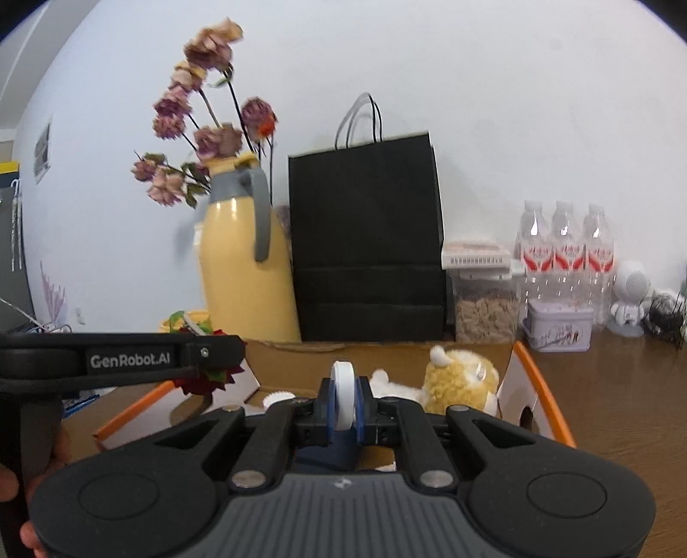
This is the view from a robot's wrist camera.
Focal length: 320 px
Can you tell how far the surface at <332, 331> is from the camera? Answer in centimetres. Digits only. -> 55.2
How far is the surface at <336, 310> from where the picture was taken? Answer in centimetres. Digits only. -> 54.1
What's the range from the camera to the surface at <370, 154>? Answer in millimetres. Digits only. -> 455
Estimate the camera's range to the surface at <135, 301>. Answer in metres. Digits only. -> 0.941
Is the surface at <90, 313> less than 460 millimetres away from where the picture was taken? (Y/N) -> N
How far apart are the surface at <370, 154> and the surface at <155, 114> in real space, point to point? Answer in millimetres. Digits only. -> 749
